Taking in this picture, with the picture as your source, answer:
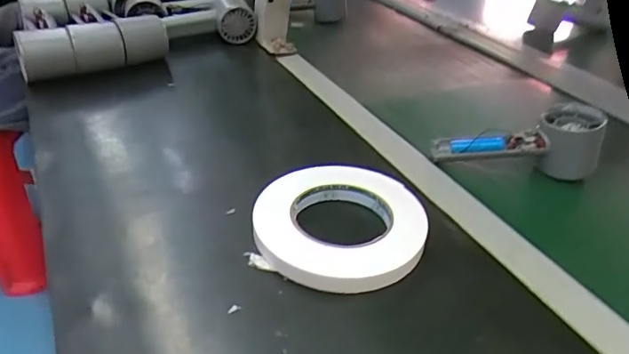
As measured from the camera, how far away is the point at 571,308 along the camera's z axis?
1.168ft

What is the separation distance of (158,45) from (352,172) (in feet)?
1.218

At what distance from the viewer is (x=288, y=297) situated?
356 mm

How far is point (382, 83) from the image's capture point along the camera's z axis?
31.73 inches

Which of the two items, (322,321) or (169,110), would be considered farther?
(169,110)

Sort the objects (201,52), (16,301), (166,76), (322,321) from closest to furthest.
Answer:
(322,321), (166,76), (201,52), (16,301)

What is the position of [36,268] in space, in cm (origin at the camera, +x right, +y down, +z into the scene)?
(-64.6, 21.2, 121.4)

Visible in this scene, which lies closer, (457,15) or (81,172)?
(81,172)

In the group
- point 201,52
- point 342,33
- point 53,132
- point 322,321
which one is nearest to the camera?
point 322,321

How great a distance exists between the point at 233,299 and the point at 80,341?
96 millimetres

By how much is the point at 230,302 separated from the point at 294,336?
0.167ft

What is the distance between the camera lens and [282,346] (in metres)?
0.322

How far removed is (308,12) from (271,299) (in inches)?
22.97

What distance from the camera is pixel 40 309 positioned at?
1.274 m

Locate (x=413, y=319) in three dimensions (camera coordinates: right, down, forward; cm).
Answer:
(6.3, 9.0, 33.1)

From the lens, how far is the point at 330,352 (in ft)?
1.052

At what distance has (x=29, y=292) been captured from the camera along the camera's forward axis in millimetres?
1242

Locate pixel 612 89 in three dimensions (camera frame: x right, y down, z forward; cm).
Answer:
(66.5, -19.5, 116.4)

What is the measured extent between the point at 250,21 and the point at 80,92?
0.245 metres

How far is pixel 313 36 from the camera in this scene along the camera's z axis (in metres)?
0.873

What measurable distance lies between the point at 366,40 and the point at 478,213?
1.817ft

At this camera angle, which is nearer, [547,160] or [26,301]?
[547,160]

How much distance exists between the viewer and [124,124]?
710mm
